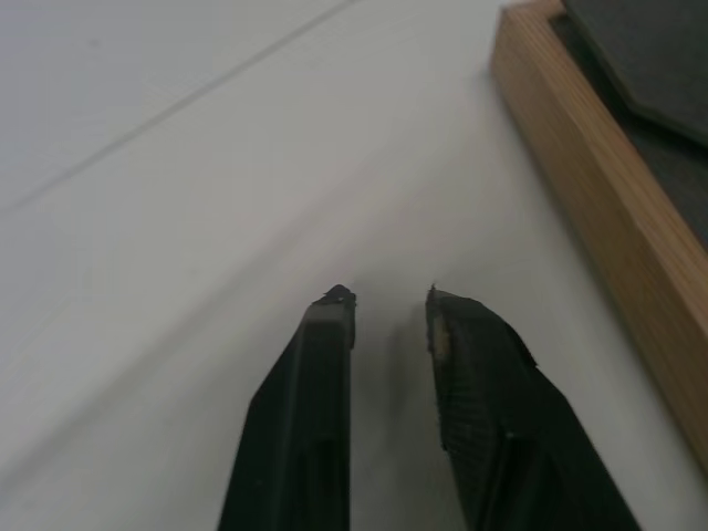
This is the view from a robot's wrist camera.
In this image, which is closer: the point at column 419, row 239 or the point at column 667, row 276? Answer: point at column 667, row 276
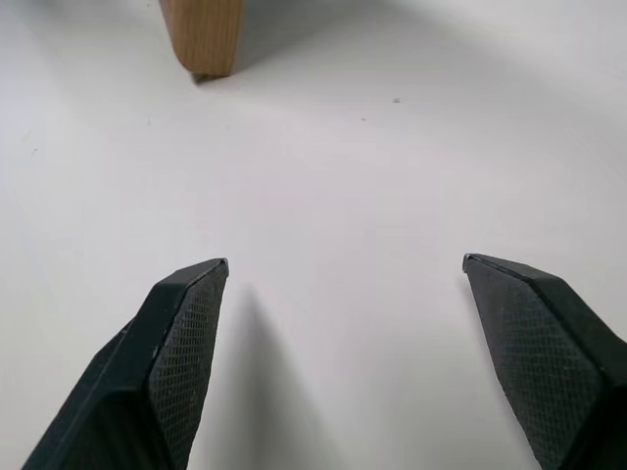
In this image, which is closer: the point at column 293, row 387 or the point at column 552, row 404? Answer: point at column 552, row 404
